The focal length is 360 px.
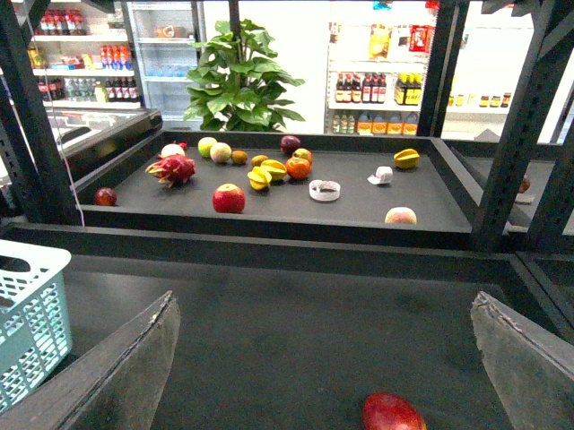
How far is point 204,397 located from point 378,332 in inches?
12.59

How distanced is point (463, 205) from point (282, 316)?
646mm

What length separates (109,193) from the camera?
1027mm

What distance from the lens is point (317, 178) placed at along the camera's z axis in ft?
3.925

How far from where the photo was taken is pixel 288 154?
141.7 cm

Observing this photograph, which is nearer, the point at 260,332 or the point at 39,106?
the point at 260,332

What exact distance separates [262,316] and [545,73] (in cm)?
66.3

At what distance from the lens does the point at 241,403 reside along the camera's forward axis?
21.06 inches

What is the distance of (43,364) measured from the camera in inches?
21.15

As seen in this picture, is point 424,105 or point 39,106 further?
point 424,105

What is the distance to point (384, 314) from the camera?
69.2 centimetres

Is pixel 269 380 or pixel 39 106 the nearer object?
pixel 269 380

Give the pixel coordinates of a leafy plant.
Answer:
[238,75]

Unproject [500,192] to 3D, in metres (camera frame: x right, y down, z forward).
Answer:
(0.442, -0.056, 0.733)

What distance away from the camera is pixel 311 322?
0.674m

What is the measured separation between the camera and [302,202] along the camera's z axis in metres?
1.047

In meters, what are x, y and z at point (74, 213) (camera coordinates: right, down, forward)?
(-0.546, -0.015, 0.912)

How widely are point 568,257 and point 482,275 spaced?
0.604 ft
